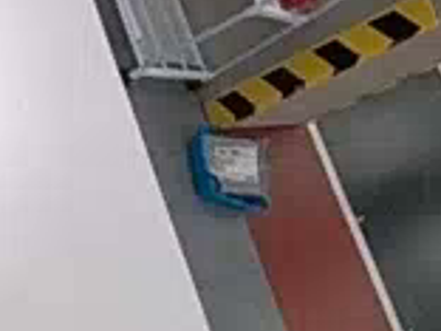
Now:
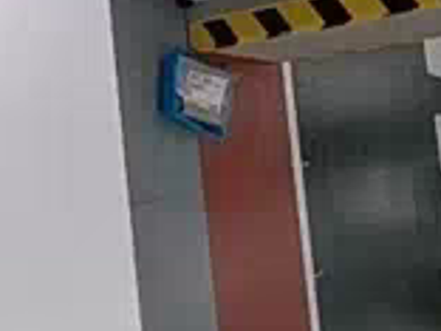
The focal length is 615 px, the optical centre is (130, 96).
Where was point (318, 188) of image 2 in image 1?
[381, 242]
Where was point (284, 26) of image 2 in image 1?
[296, 82]
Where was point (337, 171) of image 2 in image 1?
[395, 221]
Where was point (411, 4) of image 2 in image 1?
[412, 28]
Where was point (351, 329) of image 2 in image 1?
out of view
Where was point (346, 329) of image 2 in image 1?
out of view
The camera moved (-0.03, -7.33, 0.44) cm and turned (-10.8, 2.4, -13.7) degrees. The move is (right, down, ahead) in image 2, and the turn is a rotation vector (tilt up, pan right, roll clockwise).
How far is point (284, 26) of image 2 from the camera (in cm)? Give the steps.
Same point in image 1: (296, 82)
Lens distortion: small
With the camera's turn undone = (296, 82) rotated by (10.8, -2.4, 13.7) degrees = (284, 3)
Parallax in y = 3 - 26 = -23 px
Pixels from centre = 3 - 96 = -93 px
Depth = (focal length * move down - pixels from centre * move ahead) / parallax = (615 * (-7.33) - (-93) * 0.44) / (-23) = (-4507.95 - (-40.92)) / (-23) = -4467.03 / (-23) = 194.2 cm
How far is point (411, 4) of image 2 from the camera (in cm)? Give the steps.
Same point in image 1: (412, 28)
Lens distortion: small
With the camera's turn undone = (412, 28) rotated by (10.8, -2.4, 13.7) degrees = (411, -22)
Parallax in y = -22 - 4 = -26 px
Pixels from centre = -22 - 96 = -118 px
Depth = (focal length * move down - pixels from centre * move ahead) / parallax = (615 * (-7.33) - (-118) * 0.44) / (-26) = (-4507.95 - (-51.92)) / (-26) = -4456.03 / (-26) = 171.4 cm
